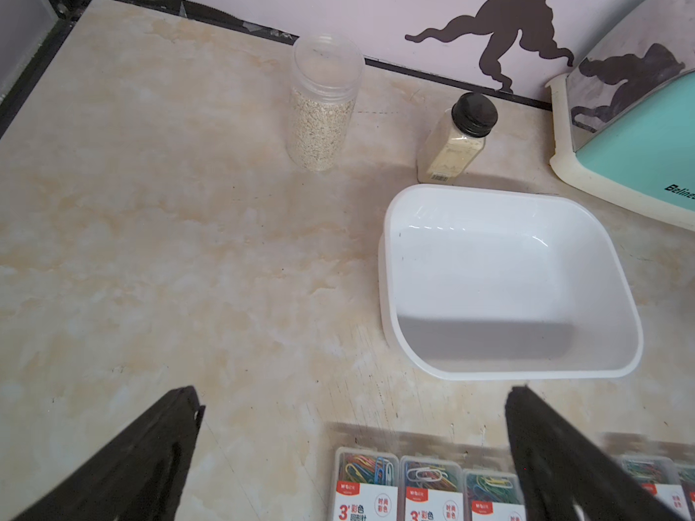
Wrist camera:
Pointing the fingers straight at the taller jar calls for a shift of 0.018 meters left and 0.042 meters up.
